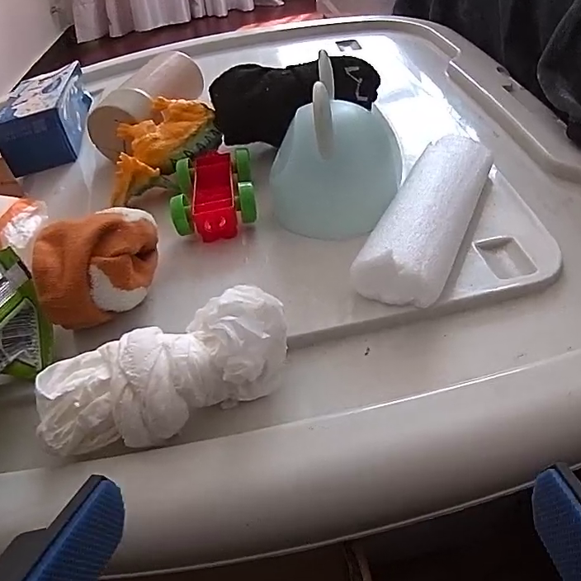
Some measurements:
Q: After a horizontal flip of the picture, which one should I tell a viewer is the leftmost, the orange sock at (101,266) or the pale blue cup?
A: The pale blue cup
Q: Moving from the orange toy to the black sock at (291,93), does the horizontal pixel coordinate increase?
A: Yes
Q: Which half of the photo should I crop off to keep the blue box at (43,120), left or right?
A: Right
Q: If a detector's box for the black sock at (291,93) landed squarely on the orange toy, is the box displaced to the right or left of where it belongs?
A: Left
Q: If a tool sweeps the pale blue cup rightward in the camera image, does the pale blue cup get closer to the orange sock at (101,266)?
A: No
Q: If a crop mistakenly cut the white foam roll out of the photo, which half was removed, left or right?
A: Right
